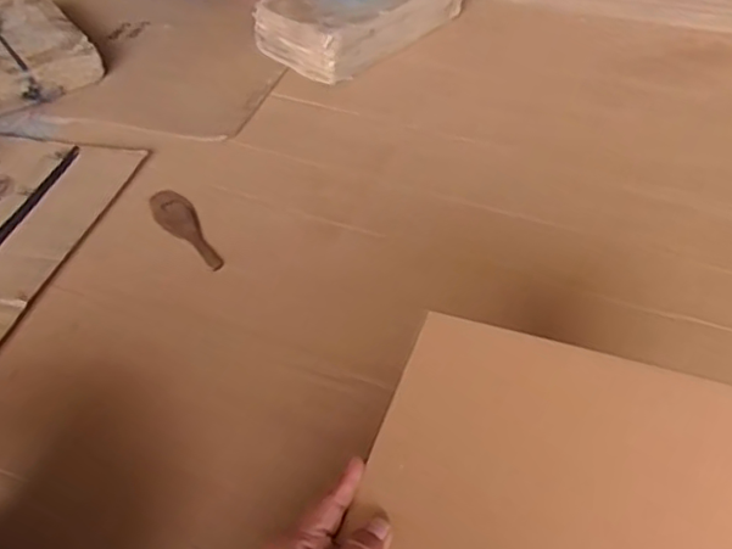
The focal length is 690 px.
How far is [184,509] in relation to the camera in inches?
28.26

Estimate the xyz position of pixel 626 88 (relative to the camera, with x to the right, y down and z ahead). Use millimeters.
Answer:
(411, -290, 1066)

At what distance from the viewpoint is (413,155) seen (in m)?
1.035

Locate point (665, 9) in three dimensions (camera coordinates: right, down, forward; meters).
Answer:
(0.563, -0.494, 1.274)

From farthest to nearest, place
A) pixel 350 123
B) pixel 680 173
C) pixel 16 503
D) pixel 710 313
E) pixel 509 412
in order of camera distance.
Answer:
1. pixel 350 123
2. pixel 680 173
3. pixel 710 313
4. pixel 16 503
5. pixel 509 412

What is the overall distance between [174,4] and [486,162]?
0.778 metres

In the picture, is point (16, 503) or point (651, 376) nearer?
point (651, 376)

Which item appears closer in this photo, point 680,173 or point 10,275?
point 10,275

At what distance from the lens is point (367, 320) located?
885 millimetres

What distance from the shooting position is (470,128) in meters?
1.047

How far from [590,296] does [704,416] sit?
48.2cm

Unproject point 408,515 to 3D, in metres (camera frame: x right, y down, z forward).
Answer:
(0.027, 0.146, 0.406)

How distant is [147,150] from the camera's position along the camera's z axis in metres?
1.096

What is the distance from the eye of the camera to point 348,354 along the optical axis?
0.855 m

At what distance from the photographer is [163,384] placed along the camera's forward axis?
80.6 cm

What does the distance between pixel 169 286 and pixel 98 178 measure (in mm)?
257

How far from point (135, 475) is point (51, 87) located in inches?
28.95

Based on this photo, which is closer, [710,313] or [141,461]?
[141,461]

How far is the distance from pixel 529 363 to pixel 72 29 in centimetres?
110.3

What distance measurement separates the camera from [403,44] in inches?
49.93

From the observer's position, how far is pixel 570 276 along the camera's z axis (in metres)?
0.936

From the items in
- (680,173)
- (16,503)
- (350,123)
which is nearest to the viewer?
(16,503)

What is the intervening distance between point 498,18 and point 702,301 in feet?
2.516
